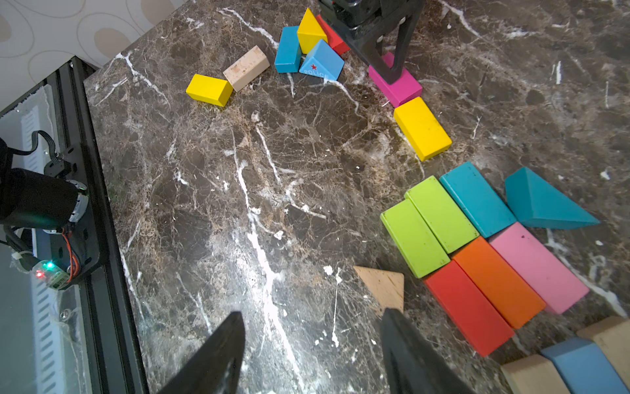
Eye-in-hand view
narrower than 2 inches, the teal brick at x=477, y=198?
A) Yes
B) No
A) Yes
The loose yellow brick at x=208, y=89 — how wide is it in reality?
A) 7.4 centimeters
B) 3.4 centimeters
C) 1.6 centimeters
B) 3.4 centimeters
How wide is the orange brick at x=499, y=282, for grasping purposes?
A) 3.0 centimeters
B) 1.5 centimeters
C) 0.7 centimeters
A) 3.0 centimeters
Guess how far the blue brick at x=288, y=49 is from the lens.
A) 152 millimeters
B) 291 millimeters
B) 291 millimeters
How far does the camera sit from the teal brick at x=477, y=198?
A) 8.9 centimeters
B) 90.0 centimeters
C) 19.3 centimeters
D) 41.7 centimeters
C) 19.3 centimeters
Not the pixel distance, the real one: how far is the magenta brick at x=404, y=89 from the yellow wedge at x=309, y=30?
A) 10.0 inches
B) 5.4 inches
B) 5.4 inches
